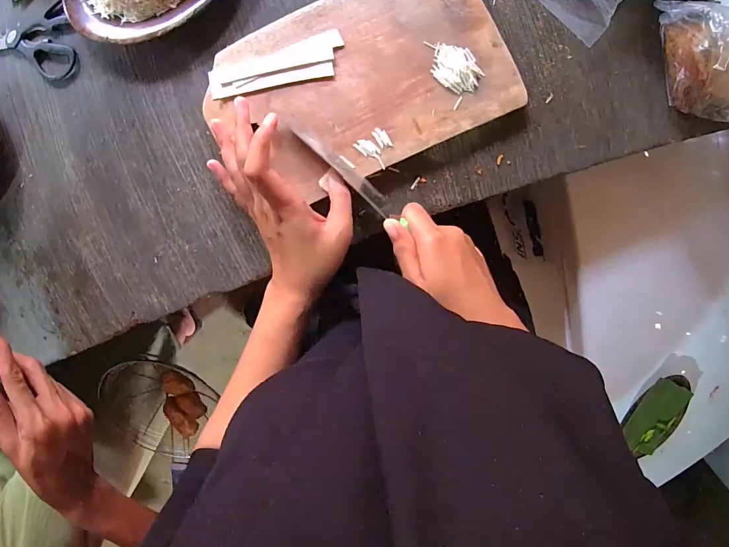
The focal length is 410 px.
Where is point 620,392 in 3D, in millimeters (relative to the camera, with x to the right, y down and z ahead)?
(432, 190, 555)

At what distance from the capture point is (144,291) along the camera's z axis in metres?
0.366

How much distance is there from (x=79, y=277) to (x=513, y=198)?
25.41 inches

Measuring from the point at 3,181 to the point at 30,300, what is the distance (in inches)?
5.76

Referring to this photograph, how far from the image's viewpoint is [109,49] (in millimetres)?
286

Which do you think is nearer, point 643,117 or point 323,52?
point 323,52

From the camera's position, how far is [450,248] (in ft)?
1.034

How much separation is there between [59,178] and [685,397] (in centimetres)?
103.0

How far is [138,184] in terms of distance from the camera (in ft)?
1.092

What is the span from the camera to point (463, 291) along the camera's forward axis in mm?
306

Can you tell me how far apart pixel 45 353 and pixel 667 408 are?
1008 mm

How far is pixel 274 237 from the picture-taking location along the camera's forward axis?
0.314 metres

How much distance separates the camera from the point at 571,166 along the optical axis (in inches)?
14.29

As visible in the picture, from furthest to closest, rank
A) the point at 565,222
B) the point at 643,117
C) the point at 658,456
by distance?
the point at 658,456
the point at 565,222
the point at 643,117

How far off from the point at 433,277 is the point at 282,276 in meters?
0.123

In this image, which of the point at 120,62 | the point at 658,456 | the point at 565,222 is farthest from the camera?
the point at 658,456

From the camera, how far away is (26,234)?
33.2 centimetres

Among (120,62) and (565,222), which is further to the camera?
(565,222)

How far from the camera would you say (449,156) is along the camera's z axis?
1.148 feet

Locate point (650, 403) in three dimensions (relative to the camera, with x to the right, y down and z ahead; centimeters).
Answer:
(51.6, 21.9, 56.1)

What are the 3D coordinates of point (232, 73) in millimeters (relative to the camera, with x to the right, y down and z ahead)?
(-108, -170, 298)

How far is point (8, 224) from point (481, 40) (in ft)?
1.742

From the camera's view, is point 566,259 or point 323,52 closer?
point 323,52
